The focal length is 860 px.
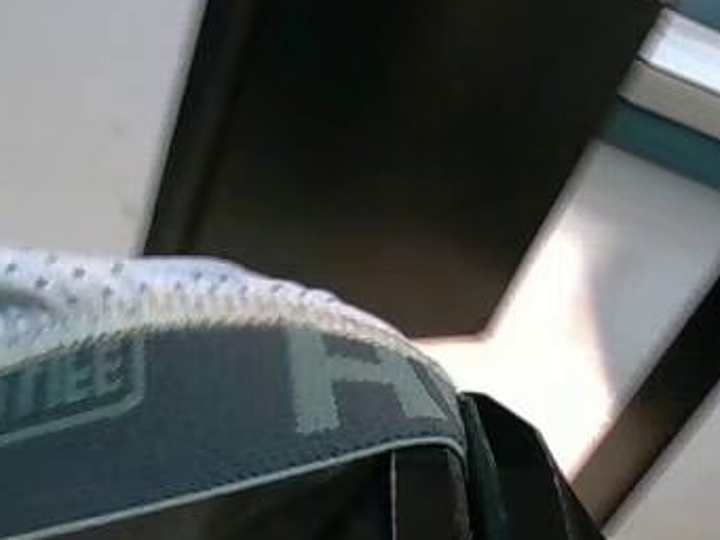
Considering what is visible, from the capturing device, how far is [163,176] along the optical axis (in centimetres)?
115.5

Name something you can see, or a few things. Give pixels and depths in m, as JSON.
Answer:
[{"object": "printed waistband", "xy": [62, 412], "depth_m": 0.104}]

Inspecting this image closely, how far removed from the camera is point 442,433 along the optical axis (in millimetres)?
89

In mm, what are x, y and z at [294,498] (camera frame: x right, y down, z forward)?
(-8, 27, 99)

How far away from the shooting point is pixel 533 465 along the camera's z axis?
0.284 ft

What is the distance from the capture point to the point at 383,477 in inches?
3.29

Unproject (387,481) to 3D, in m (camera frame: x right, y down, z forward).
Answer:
(0.003, 0.021, 0.082)

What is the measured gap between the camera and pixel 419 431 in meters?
0.089

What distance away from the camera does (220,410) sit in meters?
0.097

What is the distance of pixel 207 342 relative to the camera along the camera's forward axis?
104 millimetres

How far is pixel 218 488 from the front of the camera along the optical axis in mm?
93
